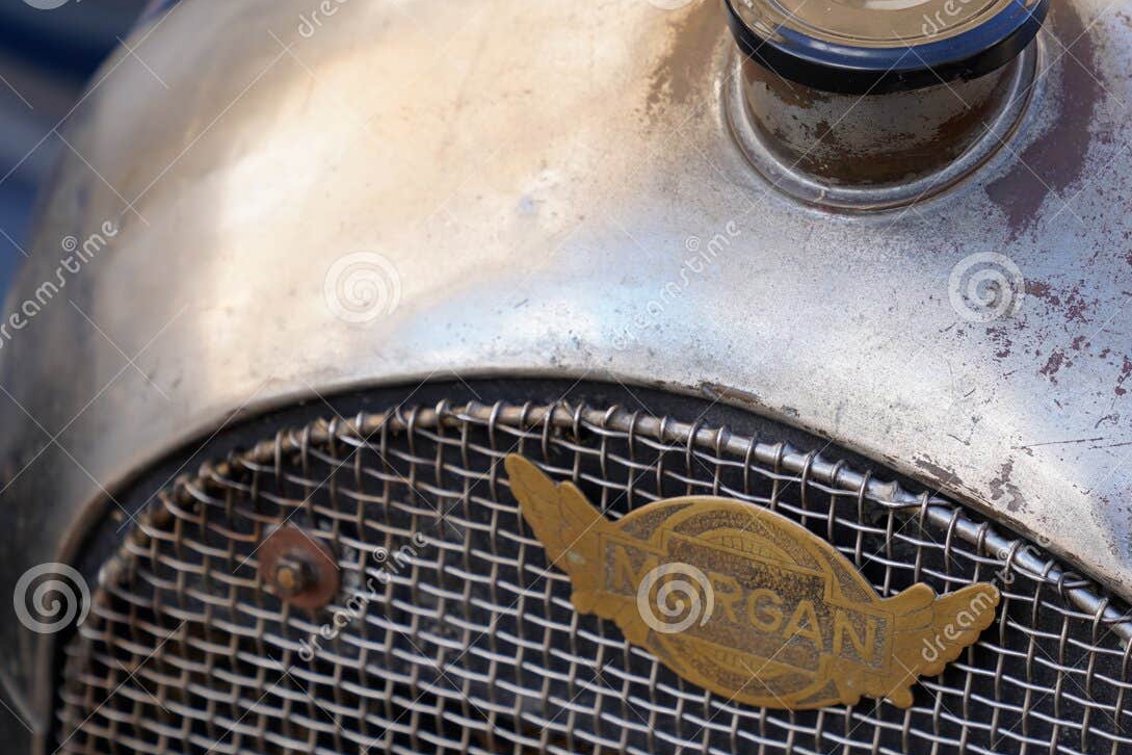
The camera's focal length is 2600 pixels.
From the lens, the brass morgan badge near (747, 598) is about 588 millimeters away.
